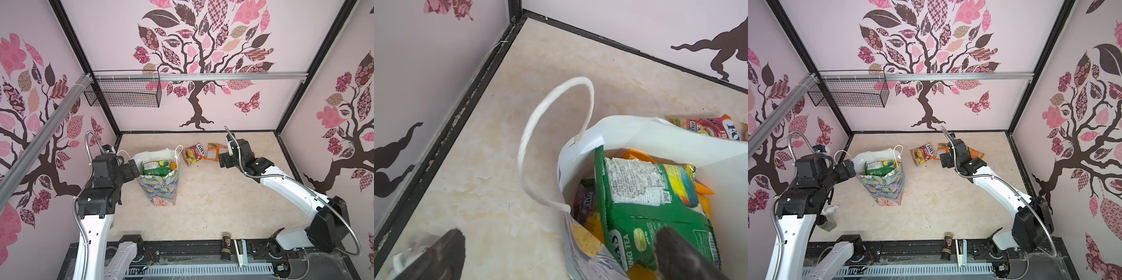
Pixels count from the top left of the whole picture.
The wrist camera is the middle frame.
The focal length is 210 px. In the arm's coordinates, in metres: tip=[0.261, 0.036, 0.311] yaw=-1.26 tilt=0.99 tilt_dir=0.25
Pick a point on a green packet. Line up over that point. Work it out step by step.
Green packet: pixel (649, 200)
Going straight down, the gripper lands at: (539, 250)
Offset right in the image ~ 0.110 m
Offset up in the image ~ 0.041 m
Image right, in the arm's axes = (cos(yaw), sin(yaw)) = (cos(-1.26), sin(-1.26)) = (0.306, -0.952)
Image up, in the arm's axes = (-sin(yaw), cos(yaw)) = (0.952, 0.306)
Move = offset right * image right + offset up * image up = 0.110 * (0.306, -0.952) + 0.041 * (0.952, 0.306) = (0.073, -0.092) m
Goal = tip + move = (0.261, 0.036) + (0.073, -0.092) = (0.334, -0.056) m
Distance to move = sqrt(0.073**2 + (-0.092)**2) = 0.117 m
Already lined up (within 0.02 m)? 0.117 >= 0.02, so no
